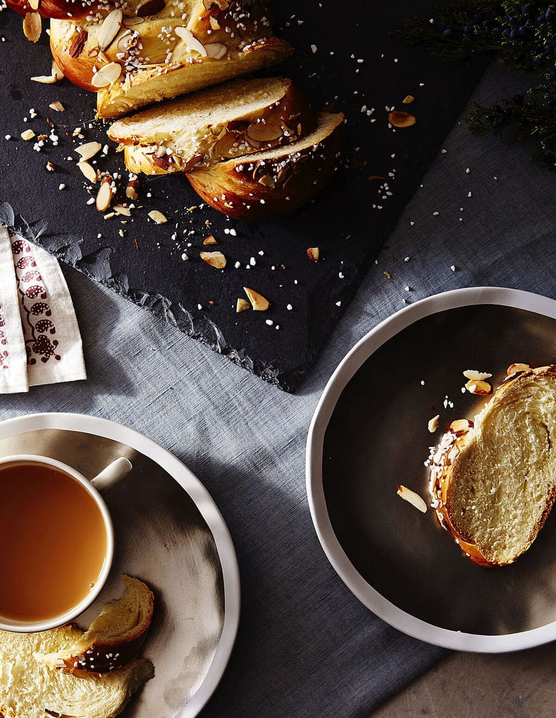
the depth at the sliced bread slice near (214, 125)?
Somewhere near 47.4 centimeters.
